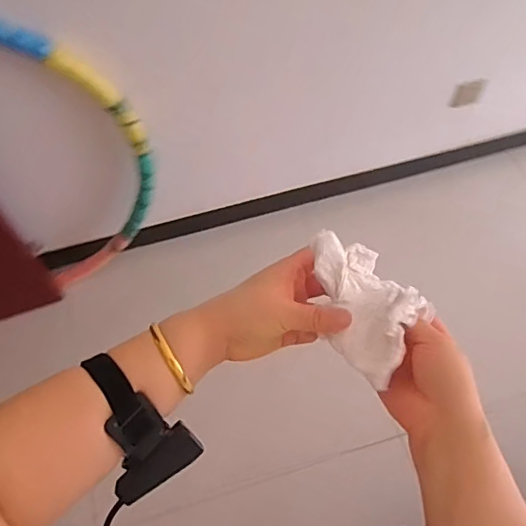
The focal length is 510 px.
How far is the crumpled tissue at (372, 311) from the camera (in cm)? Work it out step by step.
Opposite edges: (322, 231), (383, 391)
Real span ≈ 13.8 cm
Span in pixels = √((383 − 322)² + (391 − 231)²) = 171 px
Distance = focal length × real span / span in pixels = 510 × 13.8 / 171 = 41.2 cm
